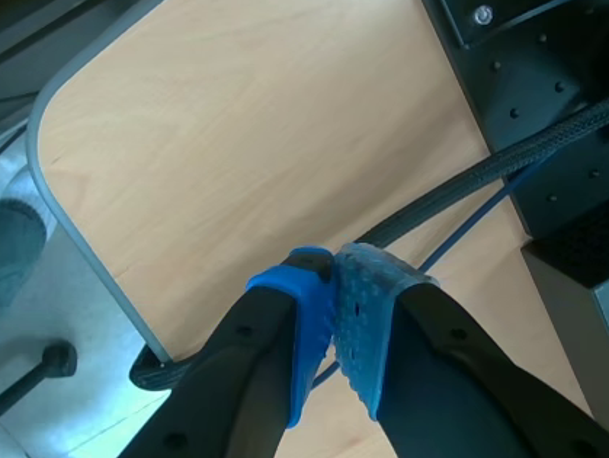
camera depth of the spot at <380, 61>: 0.336 m.
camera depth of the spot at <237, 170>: 0.340 m.
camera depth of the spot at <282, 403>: 0.104 m.
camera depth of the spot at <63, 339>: 1.087 m.
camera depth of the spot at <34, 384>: 1.018 m.
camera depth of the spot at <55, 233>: 1.035 m.
